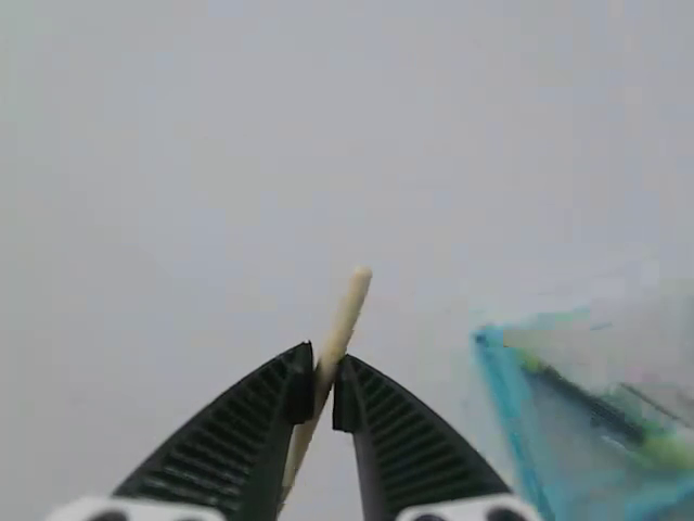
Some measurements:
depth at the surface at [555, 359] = 0.306 metres
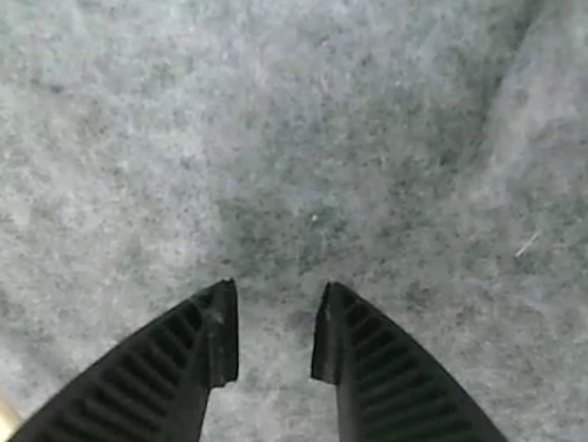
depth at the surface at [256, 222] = 0.125 metres
